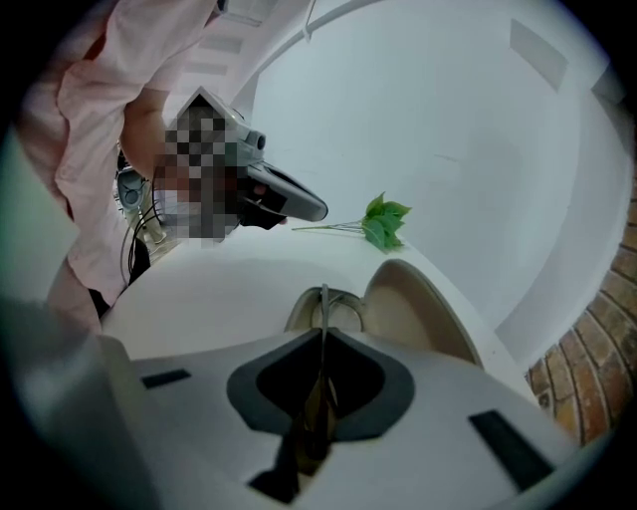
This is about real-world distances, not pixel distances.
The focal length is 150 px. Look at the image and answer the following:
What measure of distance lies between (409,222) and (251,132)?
23.16 inches

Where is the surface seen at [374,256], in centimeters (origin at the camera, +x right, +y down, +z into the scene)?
(12.0, 0.9, 33.2)

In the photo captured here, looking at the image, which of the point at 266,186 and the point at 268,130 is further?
the point at 268,130

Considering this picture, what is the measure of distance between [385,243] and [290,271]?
0.769ft

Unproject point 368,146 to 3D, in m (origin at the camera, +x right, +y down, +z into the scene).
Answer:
(0.210, -0.478, 0.578)

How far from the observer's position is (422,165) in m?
0.449

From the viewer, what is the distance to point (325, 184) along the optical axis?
2.666 feet

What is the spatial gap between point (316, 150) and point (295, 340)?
0.985 m

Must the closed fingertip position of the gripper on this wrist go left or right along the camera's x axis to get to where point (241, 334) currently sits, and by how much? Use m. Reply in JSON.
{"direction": "left", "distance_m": 0.080}

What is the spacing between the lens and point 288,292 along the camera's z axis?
0.205 metres

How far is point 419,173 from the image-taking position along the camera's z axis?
46.5 centimetres

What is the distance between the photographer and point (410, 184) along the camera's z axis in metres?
0.500

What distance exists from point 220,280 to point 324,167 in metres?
0.811

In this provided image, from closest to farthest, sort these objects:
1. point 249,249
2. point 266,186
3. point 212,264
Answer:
point 266,186 < point 212,264 < point 249,249

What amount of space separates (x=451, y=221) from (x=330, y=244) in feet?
1.456

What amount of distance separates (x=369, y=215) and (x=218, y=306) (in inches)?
14.22

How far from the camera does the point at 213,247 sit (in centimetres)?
27.3

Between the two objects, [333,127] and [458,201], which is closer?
[458,201]

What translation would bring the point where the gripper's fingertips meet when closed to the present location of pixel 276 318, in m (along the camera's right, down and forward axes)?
(-0.047, 0.025, 0.058)

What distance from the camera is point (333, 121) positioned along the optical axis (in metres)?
0.663

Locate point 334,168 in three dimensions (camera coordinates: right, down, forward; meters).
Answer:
(0.069, -0.452, 0.744)

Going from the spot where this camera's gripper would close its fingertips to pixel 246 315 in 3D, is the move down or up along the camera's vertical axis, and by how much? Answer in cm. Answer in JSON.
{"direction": "down", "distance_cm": 2.2}

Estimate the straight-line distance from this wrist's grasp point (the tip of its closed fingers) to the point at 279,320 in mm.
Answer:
76

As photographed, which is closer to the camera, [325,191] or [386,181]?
[386,181]

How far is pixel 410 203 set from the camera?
520 mm

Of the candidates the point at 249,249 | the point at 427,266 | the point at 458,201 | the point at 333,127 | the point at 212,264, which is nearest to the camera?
the point at 212,264

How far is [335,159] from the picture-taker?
72.4 centimetres
